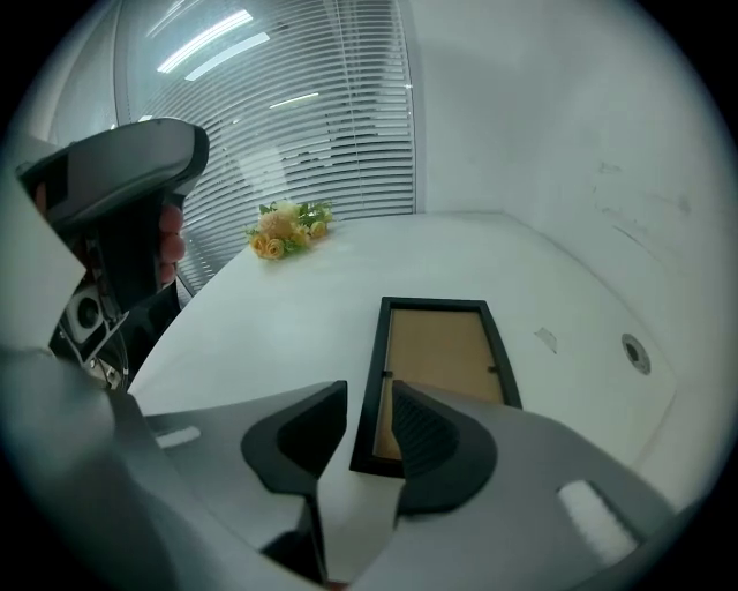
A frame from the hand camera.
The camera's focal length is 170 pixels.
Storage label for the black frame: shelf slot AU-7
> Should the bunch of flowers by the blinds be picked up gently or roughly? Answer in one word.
Gently
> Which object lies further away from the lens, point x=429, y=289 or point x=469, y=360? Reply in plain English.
My answer is point x=429, y=289.
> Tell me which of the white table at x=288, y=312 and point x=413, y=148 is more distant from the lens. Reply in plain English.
I'd go with point x=413, y=148.
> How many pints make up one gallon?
Eight pints
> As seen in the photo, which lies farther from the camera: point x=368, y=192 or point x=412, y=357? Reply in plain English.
The more distant is point x=368, y=192.
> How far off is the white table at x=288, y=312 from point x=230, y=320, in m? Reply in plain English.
It comes to 0.101 m.
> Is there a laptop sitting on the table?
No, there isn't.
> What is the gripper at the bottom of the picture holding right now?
It isn't holding anything; there is an empty gap between its jaws.
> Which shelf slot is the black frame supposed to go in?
The black frame should go in shelf slot AU-7.
